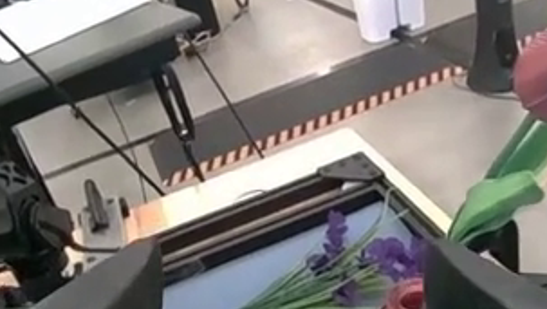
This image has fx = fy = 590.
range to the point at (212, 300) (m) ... 0.57
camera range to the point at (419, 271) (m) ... 0.51
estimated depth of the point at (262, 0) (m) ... 4.25
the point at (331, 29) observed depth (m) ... 3.40
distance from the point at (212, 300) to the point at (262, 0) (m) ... 3.88
